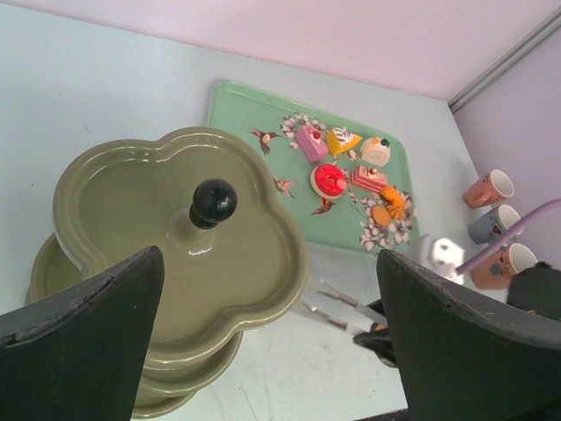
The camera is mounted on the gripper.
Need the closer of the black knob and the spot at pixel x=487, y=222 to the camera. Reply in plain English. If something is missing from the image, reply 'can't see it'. The black knob is nearer.
